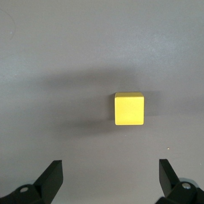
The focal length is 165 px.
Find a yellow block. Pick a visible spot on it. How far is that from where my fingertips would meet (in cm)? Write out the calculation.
Where the fingertips would meet: at (110, 162), depth: about 16.4 cm
Yellow block: at (129, 109), depth: about 27.9 cm
Forward = object depth - fingertip depth = 27.9 - 16.4 = 11.5 cm
Right of the fingertips: about 2.4 cm
Down from the fingertips: about -4.9 cm
Straight-line distance = sqrt(forward^2 + right^2 + down^2) = sqrt(11.5^2 + 2.4^2 + (-4.9)^2) = 12.7 cm
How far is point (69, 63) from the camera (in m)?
0.31
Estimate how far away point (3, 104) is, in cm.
32.4
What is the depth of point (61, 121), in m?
0.33
